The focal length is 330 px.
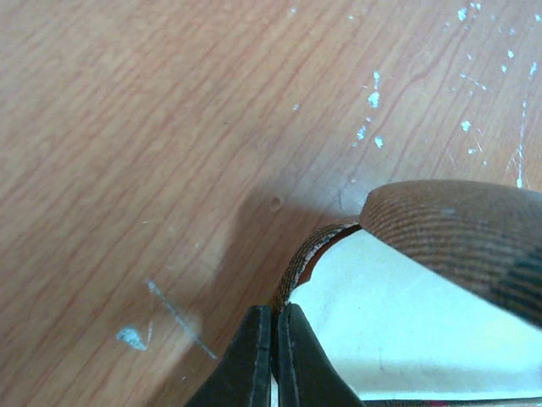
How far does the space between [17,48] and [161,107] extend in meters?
0.034

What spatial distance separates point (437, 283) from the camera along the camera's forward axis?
0.418 feet

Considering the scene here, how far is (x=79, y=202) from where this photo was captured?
0.080 metres

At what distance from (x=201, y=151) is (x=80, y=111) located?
1.24 inches

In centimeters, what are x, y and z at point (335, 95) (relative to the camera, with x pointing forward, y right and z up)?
(12.0, 2.4, 3.9)

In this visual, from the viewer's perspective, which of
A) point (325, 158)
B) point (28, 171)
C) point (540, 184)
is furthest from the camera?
point (540, 184)

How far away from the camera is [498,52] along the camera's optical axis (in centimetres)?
17.5

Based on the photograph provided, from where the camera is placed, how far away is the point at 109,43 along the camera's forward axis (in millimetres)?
85

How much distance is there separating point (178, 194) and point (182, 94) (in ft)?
0.093

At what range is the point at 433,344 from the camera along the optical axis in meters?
0.130

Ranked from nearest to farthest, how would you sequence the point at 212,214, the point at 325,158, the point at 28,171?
the point at 28,171 → the point at 212,214 → the point at 325,158

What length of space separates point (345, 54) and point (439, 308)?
0.105 meters

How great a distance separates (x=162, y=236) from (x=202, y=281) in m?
0.017

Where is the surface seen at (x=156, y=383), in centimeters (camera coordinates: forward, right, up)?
(8.5, -2.9, -4.6)

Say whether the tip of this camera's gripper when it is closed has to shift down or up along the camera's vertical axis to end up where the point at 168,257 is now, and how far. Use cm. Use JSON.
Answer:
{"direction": "up", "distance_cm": 2.1}

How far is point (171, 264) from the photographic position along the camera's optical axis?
3.51 inches

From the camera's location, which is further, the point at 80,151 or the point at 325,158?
the point at 325,158

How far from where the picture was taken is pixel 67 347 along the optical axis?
0.077 metres

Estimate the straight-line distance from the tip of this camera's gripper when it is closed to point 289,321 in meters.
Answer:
0.017

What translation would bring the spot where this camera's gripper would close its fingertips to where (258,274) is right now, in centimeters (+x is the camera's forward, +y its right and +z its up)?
(0.6, -0.4, 1.4)

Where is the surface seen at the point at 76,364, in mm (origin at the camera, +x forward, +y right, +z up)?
(77, -45, -38)

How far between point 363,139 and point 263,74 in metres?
0.045

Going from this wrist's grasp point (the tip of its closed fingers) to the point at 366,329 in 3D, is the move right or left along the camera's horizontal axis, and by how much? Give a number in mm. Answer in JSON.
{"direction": "right", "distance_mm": 33}

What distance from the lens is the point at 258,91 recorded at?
4.13 inches

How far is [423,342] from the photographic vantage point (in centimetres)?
12.8

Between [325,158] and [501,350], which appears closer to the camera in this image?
[325,158]

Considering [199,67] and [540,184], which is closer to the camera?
[199,67]
